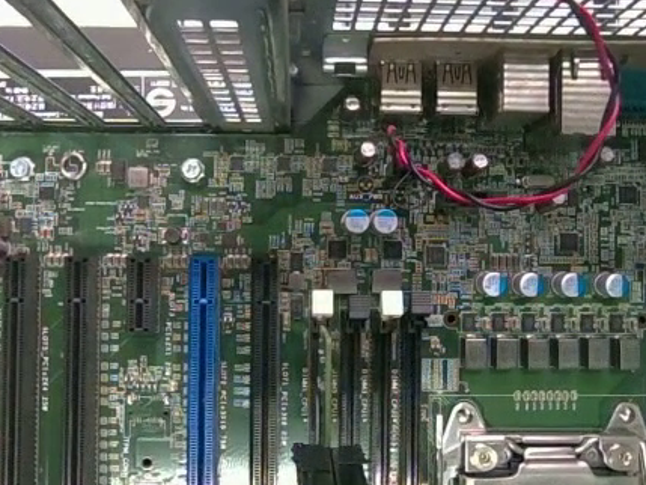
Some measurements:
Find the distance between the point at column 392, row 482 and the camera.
roughly 20.0 centimetres
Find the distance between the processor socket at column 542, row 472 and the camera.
roughly 19.7 centimetres
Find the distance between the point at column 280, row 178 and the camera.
roughly 20.4 centimetres
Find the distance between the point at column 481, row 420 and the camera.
roughly 20.3 centimetres
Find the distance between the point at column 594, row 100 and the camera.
roughly 18.0 centimetres
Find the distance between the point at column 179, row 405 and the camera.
roughly 19.9 centimetres
